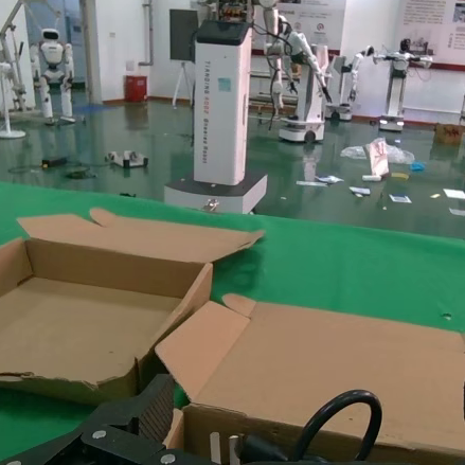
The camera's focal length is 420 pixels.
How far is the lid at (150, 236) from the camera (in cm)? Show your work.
Physical size ≈ 30.8 cm
Endpoints: (19, 218), (242, 249)
Size in pixels = sqrt((242 - 19)^2 + (249 - 218)^2) = 225 px
Distance = focal length * physical size / size in pixels = 420 * 30.8 / 225 = 57.5 cm
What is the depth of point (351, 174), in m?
4.336
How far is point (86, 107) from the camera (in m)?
6.952
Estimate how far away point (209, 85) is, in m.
2.473
